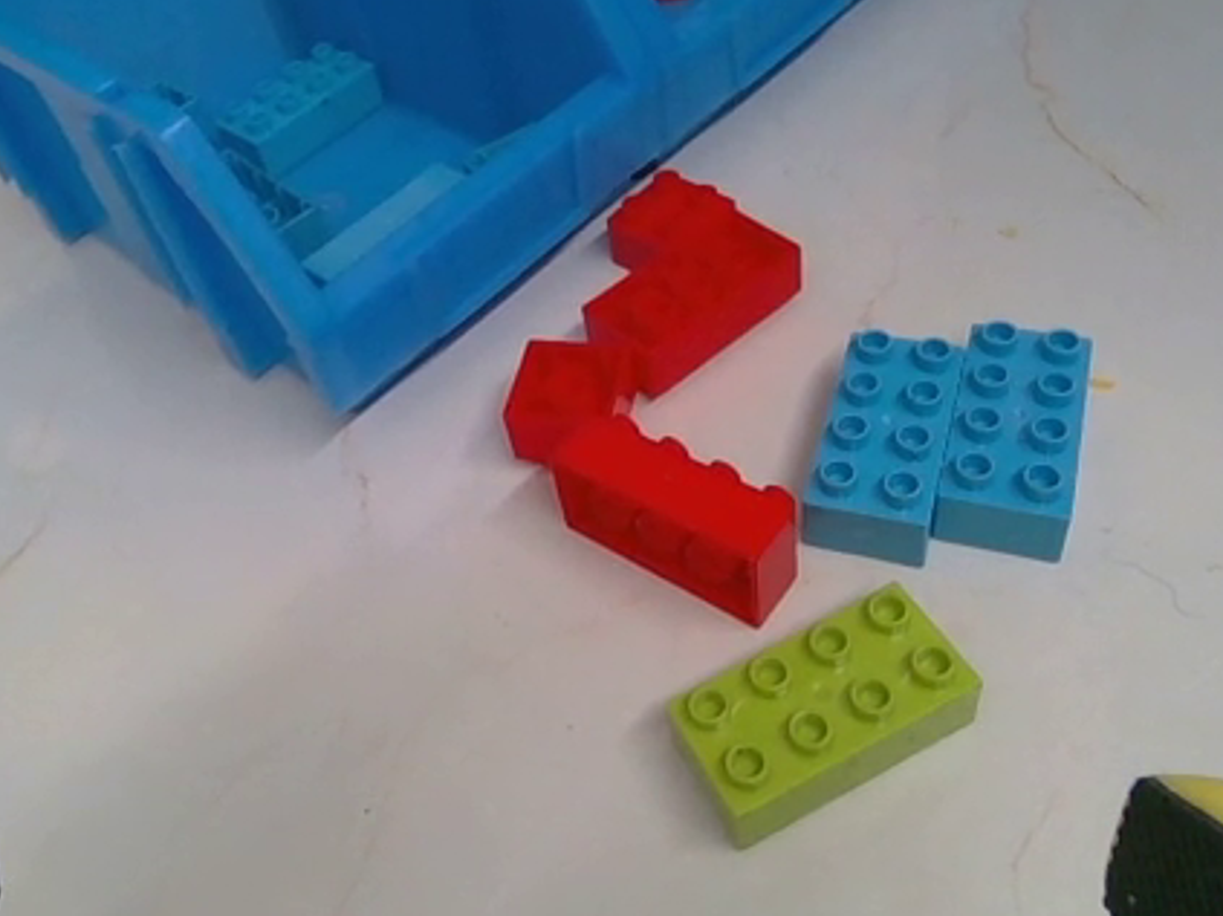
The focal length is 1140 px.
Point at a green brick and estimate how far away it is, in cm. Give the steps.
Position in the image: (825, 712)
Edges: (700, 778), (950, 644)
Size in the image = √((950 − 700)² + (778 − 644)²) = 284 px
Actual size ≈ 6.4 cm
Distance = focal length × actual size ÷ size in the image = 1140 × 6.4 ÷ 284 = 25.7 cm
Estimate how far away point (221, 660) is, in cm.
31.5
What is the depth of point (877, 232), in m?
0.38
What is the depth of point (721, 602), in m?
0.29
